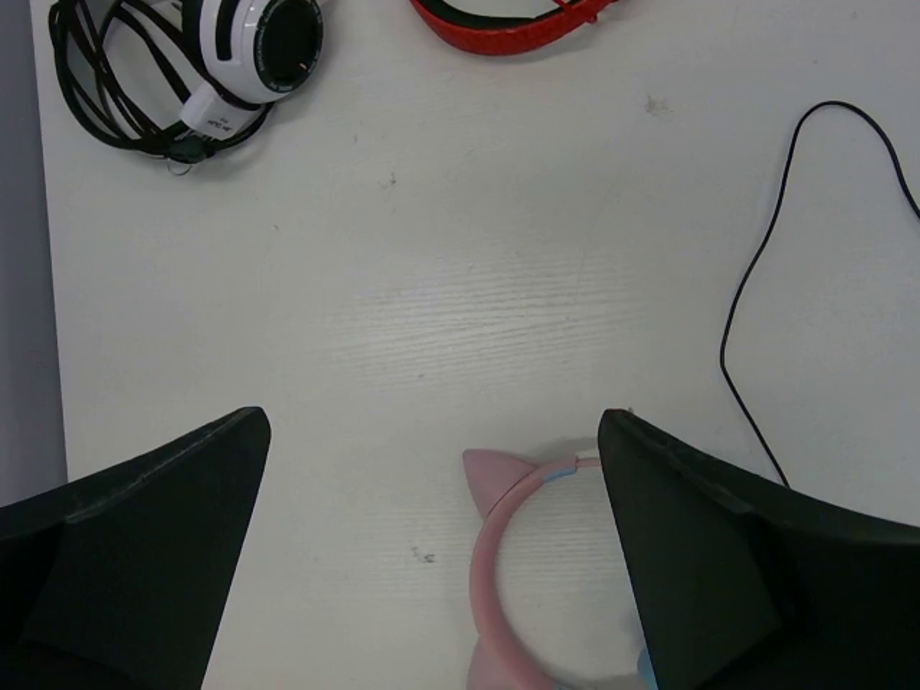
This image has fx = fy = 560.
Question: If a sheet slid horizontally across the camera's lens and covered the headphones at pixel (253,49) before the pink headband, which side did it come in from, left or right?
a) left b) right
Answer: a

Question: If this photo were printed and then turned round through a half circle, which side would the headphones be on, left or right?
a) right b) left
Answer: a

